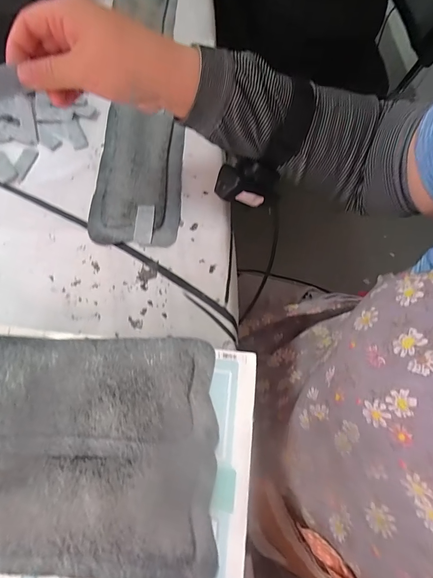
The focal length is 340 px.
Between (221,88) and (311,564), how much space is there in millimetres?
446

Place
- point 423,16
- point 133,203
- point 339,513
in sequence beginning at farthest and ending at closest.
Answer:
point 423,16
point 133,203
point 339,513

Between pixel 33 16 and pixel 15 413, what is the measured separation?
312 mm

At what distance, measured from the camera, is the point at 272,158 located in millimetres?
329

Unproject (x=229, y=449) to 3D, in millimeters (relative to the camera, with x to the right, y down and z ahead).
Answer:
(9, 131, 278)

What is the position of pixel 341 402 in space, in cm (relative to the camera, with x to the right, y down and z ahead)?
(10.0, 9.2, 28.2)

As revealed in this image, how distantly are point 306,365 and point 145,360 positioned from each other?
0.214 metres

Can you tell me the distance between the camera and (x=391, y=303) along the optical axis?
26.6 centimetres

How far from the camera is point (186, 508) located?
26.2cm

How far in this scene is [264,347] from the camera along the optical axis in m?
0.523

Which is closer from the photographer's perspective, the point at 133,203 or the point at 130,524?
the point at 130,524

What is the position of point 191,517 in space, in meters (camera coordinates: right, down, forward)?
(-0.020, 0.176, 0.260)

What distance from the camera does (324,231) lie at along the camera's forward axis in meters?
0.823

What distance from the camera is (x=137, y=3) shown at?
53.3cm

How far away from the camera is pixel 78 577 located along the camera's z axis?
0.245 metres

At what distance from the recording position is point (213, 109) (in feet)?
0.938

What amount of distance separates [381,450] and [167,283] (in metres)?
0.229

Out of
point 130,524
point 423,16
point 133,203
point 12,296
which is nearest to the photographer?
point 130,524

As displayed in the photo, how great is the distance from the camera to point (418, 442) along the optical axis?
0.221 metres

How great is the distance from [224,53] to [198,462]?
0.332 meters

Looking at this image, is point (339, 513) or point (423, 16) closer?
point (339, 513)

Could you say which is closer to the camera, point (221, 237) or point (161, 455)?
point (161, 455)

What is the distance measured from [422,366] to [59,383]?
27.4 cm
